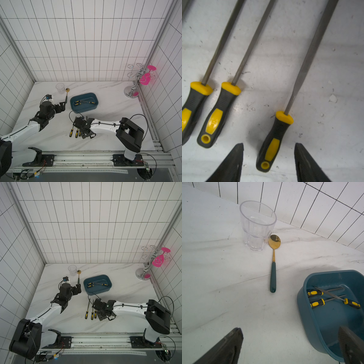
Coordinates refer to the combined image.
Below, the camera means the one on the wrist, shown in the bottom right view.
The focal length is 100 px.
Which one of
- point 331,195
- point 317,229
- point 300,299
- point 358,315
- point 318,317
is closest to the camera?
point 300,299

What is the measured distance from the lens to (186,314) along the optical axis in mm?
195

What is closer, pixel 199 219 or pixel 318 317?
pixel 318 317

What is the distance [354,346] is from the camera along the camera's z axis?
56 millimetres

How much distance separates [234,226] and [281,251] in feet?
0.506

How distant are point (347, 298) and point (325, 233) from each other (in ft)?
1.003

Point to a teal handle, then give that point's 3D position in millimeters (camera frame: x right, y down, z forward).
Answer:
(273, 267), at (4, -14, 279)

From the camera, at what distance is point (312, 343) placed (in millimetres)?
198

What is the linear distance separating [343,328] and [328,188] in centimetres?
42.7

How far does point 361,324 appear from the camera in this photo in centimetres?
26.2

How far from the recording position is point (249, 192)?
370 mm

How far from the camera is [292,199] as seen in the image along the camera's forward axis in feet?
1.209

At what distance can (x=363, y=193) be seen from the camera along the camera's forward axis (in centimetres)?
32.4

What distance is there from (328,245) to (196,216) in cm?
46.9

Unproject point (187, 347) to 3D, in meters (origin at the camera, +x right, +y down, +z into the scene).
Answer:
(-0.129, 0.105, 0.174)

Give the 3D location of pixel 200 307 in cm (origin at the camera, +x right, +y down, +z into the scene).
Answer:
(-12.7, 5.9, 20.4)

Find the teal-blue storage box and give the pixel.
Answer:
(306, 316)

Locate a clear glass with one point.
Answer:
(257, 226)

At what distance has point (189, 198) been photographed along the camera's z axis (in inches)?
13.12

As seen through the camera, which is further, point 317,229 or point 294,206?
point 317,229
